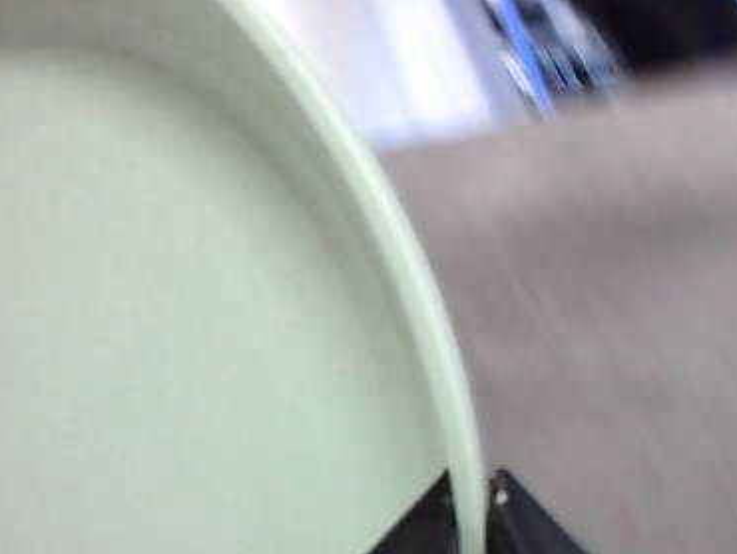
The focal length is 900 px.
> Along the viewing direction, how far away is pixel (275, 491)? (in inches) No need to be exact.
~7 inches
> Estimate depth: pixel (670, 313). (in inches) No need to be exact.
~22 inches
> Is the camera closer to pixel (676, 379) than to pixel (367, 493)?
No
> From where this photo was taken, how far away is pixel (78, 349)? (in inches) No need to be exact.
~8 inches
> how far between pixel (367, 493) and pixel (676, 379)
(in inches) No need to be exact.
~16 inches
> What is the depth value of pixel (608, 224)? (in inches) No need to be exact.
~27 inches
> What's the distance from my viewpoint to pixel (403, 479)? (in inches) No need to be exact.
~6 inches
